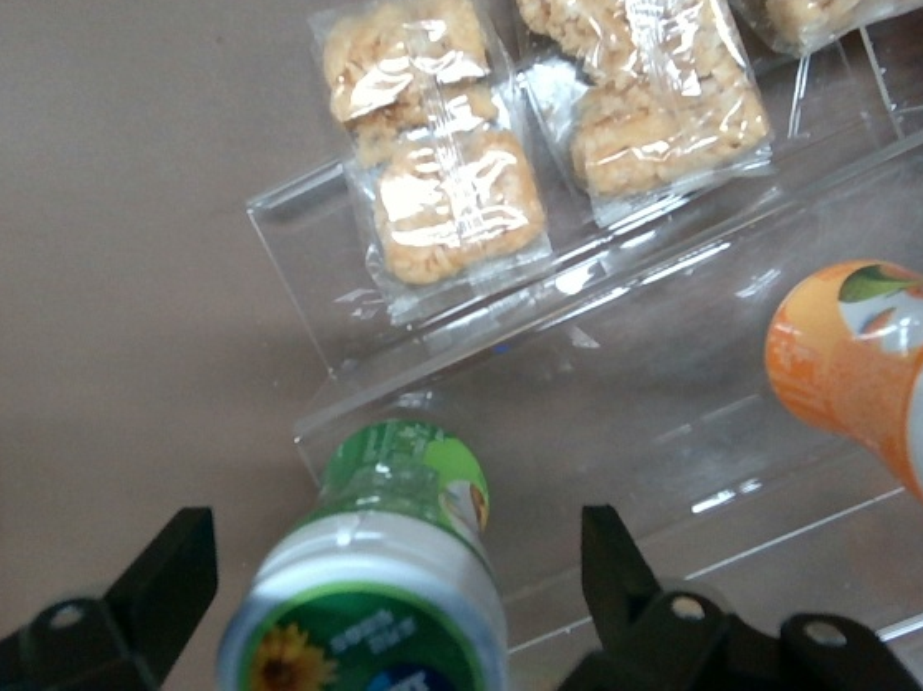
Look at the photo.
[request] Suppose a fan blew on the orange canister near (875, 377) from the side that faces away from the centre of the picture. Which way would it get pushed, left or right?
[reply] left
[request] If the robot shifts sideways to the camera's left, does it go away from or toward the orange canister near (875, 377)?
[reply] away from
